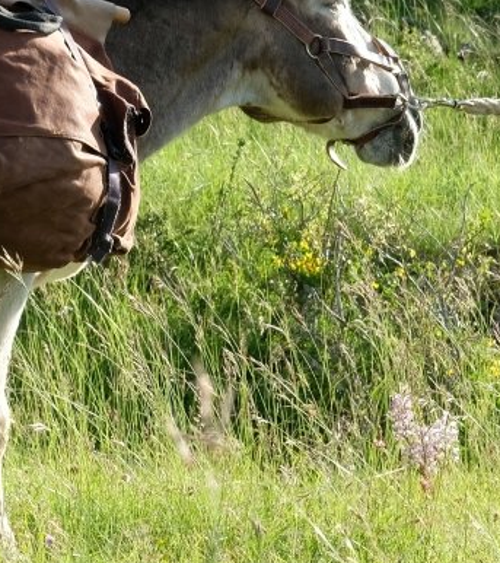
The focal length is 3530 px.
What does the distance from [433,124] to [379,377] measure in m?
5.83

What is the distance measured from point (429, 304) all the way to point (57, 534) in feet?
14.9

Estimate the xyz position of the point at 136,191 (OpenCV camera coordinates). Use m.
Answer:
(-0.33, -0.26, 10.25)

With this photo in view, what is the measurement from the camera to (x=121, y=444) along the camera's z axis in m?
12.5

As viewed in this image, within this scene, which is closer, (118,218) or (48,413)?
(118,218)

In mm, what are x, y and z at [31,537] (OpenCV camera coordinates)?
(-679, 794, 11009)

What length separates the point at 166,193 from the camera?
1727cm

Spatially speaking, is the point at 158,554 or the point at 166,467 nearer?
the point at 158,554

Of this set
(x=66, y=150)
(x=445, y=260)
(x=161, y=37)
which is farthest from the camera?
(x=445, y=260)

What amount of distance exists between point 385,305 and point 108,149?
5.48m

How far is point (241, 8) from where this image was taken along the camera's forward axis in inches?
460

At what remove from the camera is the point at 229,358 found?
14.2m

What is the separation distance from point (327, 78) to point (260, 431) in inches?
69.9

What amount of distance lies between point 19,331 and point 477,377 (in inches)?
84.2

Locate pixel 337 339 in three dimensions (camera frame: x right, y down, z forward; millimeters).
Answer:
(376, 248, 15201)

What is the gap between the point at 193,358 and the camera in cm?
1541

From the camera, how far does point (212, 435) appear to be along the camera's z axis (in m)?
11.2

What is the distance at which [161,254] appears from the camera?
53.7 feet

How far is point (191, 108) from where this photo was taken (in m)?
11.7

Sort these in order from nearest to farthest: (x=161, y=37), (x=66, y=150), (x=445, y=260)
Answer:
(x=66, y=150), (x=161, y=37), (x=445, y=260)

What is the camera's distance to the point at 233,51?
11.8 metres

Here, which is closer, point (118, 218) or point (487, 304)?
point (118, 218)

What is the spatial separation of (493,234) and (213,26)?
5657mm
